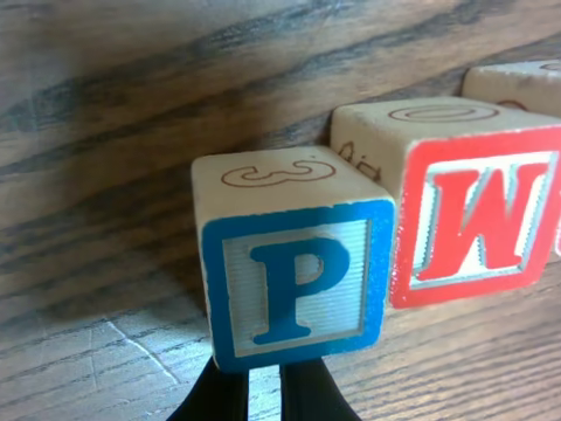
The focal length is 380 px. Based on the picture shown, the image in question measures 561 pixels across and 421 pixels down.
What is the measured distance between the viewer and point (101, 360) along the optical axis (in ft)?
0.304

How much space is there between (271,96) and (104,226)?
44 mm

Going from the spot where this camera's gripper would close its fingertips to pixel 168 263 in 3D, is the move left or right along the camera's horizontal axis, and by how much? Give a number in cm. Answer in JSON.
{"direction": "left", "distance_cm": 2.0}

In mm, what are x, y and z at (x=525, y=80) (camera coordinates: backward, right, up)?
(-70, 44, 23)

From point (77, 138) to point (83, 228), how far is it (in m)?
0.019

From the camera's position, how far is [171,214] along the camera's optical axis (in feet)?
0.268

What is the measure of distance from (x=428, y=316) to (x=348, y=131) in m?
0.069

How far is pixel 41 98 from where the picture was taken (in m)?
0.067

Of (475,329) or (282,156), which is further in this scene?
(475,329)

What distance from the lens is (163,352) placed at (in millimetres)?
96

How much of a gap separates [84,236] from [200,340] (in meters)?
0.040

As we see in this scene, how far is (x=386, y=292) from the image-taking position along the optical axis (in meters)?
0.064

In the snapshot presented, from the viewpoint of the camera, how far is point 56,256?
0.079m

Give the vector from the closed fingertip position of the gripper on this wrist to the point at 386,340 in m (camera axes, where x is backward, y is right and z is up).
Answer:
(-0.018, 0.037, -0.004)

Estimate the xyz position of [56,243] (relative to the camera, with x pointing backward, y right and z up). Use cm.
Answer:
(-7.8, -4.8, -0.7)

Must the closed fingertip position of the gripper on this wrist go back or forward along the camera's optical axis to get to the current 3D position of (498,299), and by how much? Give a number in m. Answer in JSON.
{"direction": "forward", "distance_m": 0.022}

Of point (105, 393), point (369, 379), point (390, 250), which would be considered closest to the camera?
point (390, 250)

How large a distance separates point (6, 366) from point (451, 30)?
0.126 m

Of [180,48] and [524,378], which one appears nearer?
[180,48]

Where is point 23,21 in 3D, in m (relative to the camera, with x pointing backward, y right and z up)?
(-0.061, -0.043, 0.032)

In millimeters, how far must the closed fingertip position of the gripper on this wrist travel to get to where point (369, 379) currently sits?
45

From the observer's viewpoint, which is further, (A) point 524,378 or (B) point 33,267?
(A) point 524,378

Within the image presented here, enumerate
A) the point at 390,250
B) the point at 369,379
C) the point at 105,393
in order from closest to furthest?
the point at 390,250, the point at 105,393, the point at 369,379

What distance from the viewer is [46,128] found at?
0.226 ft

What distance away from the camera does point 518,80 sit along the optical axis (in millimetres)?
71

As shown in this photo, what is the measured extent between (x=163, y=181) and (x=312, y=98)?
3.5cm

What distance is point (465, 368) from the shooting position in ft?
0.418
